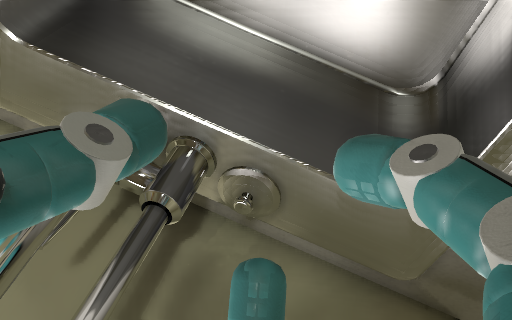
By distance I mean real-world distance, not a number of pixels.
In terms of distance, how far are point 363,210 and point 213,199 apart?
0.160m

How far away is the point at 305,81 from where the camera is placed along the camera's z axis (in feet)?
1.695

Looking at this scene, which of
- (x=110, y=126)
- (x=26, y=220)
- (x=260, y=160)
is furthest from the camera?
(x=260, y=160)

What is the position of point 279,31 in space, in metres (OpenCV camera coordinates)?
(0.028, -0.152, 0.539)

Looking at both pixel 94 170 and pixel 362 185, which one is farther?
pixel 362 185

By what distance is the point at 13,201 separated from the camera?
0.078 m

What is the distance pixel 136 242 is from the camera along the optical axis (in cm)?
36.6

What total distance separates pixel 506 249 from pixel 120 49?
0.453 m

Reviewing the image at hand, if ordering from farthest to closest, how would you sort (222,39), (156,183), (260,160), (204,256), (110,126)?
1. (222,39)
2. (204,256)
3. (260,160)
4. (156,183)
5. (110,126)

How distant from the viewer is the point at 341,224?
46.5 centimetres

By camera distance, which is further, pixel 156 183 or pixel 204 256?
pixel 204 256

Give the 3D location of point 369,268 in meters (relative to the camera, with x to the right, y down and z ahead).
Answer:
(0.124, 0.119, 0.499)

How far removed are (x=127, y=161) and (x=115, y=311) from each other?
1.119ft

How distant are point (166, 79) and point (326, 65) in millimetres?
199

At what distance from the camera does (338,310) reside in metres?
0.472

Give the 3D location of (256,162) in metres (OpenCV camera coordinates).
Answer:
(0.000, 0.002, 0.445)

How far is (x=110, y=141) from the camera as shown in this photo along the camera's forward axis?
0.100m

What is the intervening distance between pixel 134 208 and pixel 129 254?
0.135m

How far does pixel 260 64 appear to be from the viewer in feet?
1.689

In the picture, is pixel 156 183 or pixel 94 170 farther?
pixel 156 183

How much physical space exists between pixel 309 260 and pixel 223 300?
0.373ft

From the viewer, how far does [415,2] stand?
476mm

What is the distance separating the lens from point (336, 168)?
4.82 inches
